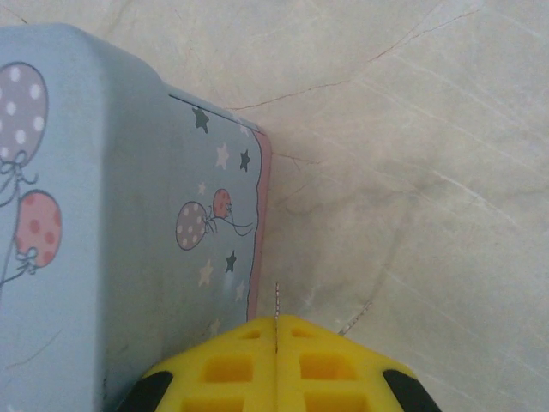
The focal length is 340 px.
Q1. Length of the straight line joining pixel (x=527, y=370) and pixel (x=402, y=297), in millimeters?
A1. The distance is about 38 millimeters.

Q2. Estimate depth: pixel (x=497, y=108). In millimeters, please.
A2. I'd estimate 96 millimeters.

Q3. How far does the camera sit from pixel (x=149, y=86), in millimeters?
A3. Around 61 millimeters.

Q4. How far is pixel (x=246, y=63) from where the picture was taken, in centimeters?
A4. Around 12.2 centimeters.

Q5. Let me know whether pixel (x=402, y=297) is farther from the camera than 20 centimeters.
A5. no

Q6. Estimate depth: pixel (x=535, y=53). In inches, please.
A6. I'd say 3.6 inches.

